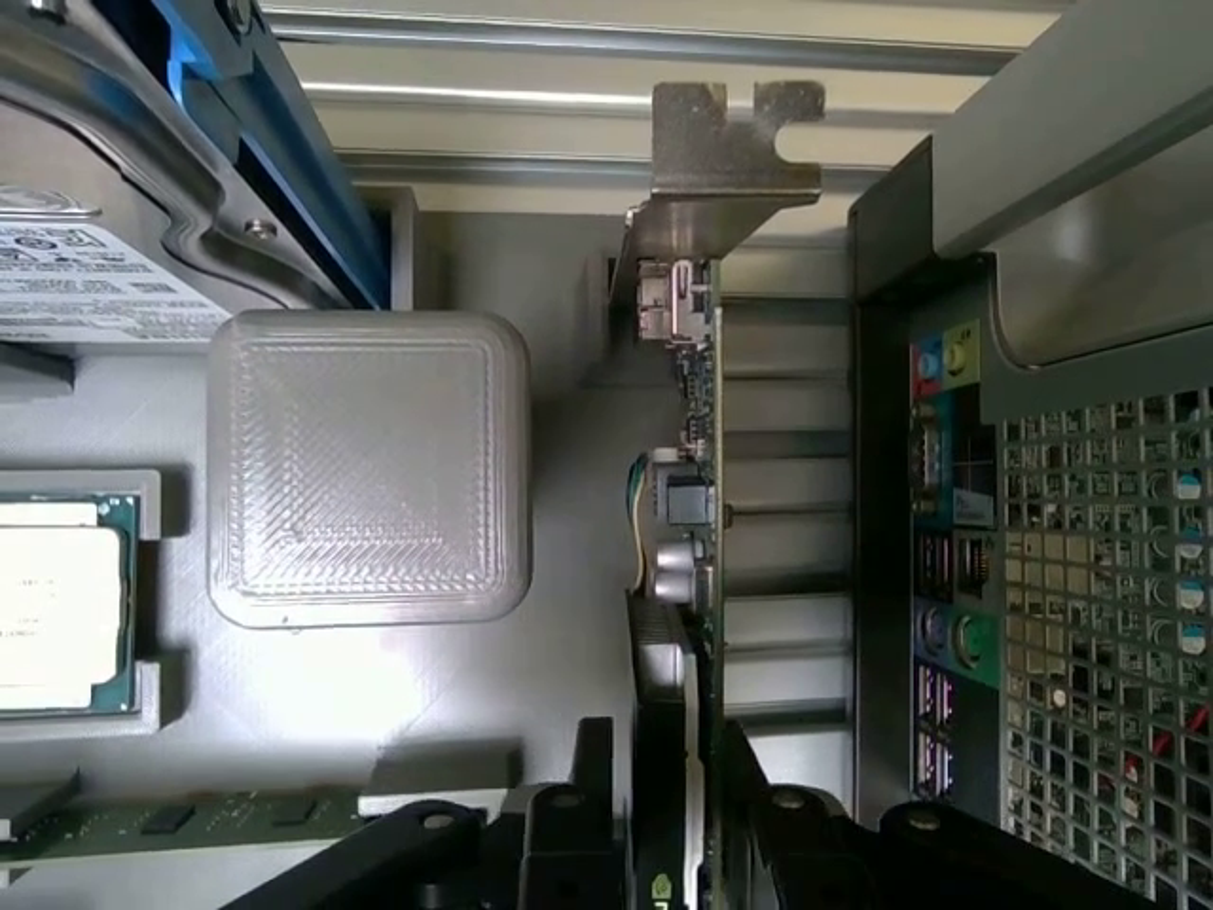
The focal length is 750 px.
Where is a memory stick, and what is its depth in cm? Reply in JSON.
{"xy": [173, 821], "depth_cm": 17.4}
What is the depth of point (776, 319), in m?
0.218
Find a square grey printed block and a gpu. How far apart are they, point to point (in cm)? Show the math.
Square grey printed block: at (370, 465), depth ~ 6.3 cm
Gpu: at (700, 476), depth ~ 13.1 cm
Difference in the image plane ~ 3.6 cm
Depth difference = 13.1 - 6.3 = 6.8 cm
Straight-line distance = sqrt(difference in the image plane**2 + depth difference**2) = sqrt(3.6**2 + 6.8**2) = 7.7 cm
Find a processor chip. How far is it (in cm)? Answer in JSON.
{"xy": [57, 615], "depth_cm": 17.3}
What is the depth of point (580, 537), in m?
0.205
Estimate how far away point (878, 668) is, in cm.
20.6
